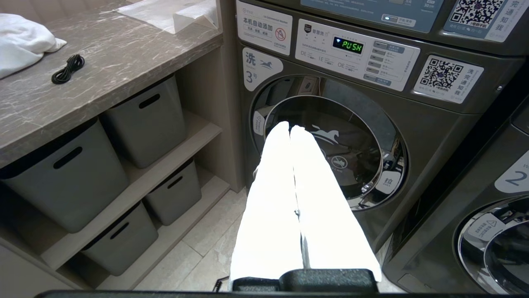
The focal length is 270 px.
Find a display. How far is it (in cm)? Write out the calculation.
Position in the image: (342, 44)
Edges: (333, 41), (362, 49)
Span in the image = sqrt((362 - 333)**2 + (49 - 41)**2) = 30 px
Actual span ~ 6.8 cm
Distance from the camera = focal length * actual span / span in the image = 270 * 6.8 / 30 = 61.2 cm
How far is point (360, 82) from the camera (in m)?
0.657
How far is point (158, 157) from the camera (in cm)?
101.8
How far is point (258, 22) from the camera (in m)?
0.719
